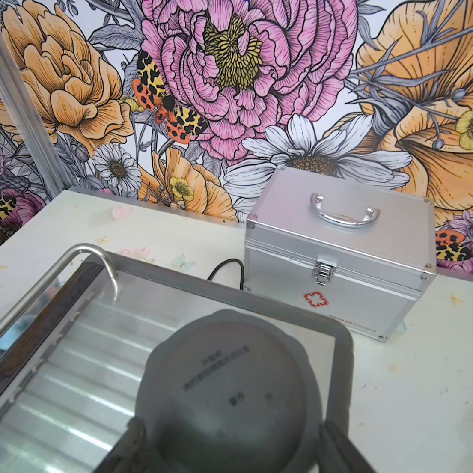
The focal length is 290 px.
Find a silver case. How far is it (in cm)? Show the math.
Pixel: (378, 255)
Endpoints: (248, 218), (432, 279)
Span in the image = √((432 − 248)² + (279 − 218)²) = 194 px
Actual span ≈ 25.2 cm
Depth = focal length × actual span ÷ span in the image = 290 × 25.2 ÷ 194 = 37.7 cm
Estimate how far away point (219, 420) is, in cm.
9.0
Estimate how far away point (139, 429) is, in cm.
8.7
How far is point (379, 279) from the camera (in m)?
0.398
